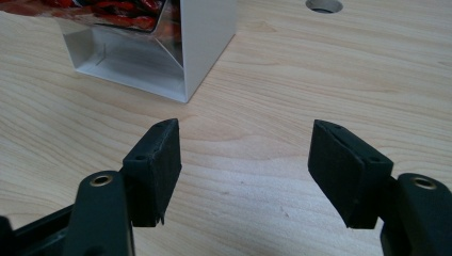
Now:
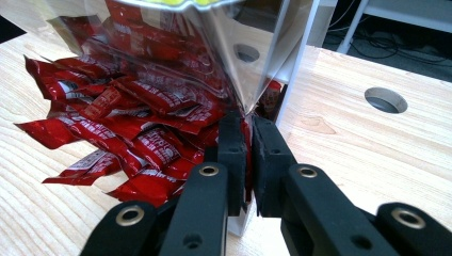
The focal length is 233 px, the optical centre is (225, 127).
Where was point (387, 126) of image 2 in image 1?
[322, 22]
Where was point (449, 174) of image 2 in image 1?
[369, 48]
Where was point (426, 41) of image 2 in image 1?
out of view
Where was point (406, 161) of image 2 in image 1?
[335, 43]
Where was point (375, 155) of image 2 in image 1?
[309, 42]
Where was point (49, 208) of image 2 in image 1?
[19, 104]
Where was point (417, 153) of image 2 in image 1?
[345, 37]
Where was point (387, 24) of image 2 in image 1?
out of view
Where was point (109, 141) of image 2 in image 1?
out of view
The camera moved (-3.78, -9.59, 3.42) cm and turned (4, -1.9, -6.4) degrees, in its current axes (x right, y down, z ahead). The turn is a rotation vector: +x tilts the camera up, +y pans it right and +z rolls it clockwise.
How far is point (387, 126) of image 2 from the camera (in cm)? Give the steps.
Same point in image 1: (322, 22)
Lens distortion: small
With the camera's turn undone = (322, 22) rotated by (-4, 1.9, 6.4) degrees = (339, 51)
Shift in y = 51 - 126 = -75 px
Pixels from centre = 51 - 127 = -76 px
Depth = (focal length * move down - pixels from centre * move ahead) / shift = (233 * (-9.59) - (-76) * 3.42) / (-75) = (-2234.47 - (-259.92)) / (-75) = -1974.55 / (-75) = 26.3 cm
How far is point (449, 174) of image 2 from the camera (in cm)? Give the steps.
Same point in image 1: (369, 48)
Lens distortion: small
With the camera's turn undone = (369, 48) rotated by (-4, 1.9, 6.4) degrees = (384, 81)
Shift in y = 81 - 174 = -93 px
Pixels from centre = 81 - 127 = -46 px
Depth = (focal length * move down - pixels from centre * move ahead) / shift = (233 * (-9.59) - (-46) * 3.42) / (-93) = (-2234.47 - (-157.32)) / (-93) = -2077.15 / (-93) = 22.3 cm
